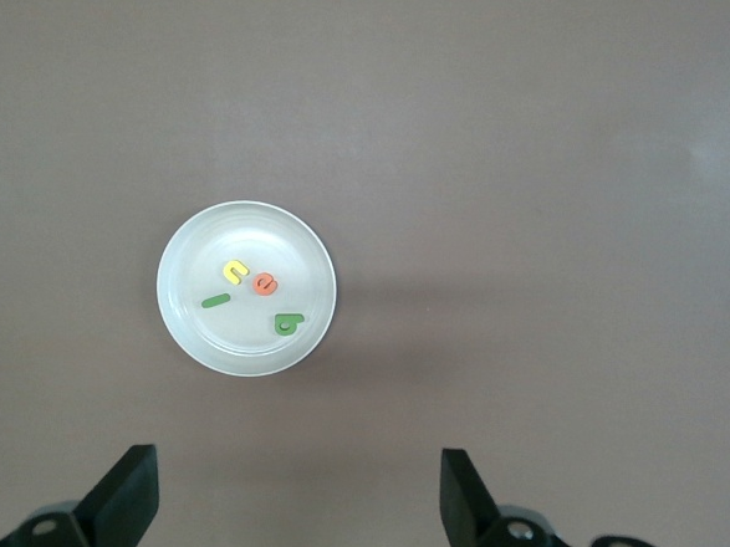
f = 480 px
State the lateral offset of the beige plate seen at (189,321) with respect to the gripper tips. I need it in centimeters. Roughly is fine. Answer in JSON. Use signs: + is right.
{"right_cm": -15}
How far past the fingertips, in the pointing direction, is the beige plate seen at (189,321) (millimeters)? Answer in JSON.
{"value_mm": 390}
